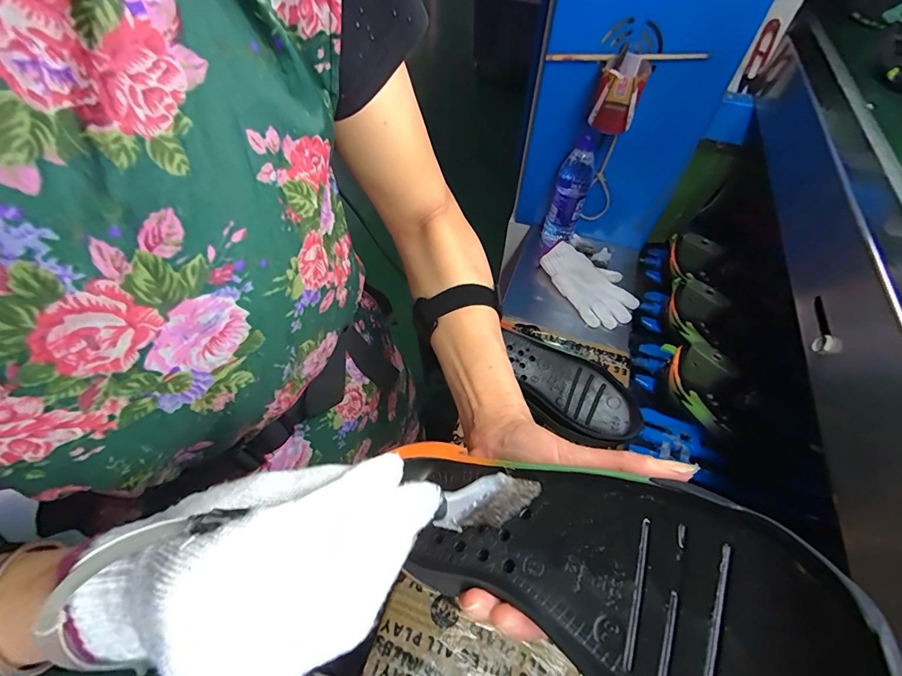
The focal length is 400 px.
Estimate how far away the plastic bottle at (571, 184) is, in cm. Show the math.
Endpoints: (590, 133), (547, 248)
Physical size ≈ 23.6 cm
Size in pixels = √((590 - 547)² + (248 - 133)²) = 123 px
Depth = focal length × physical size / size in pixels = 400 × 23.6 / 123 = 76.7 cm
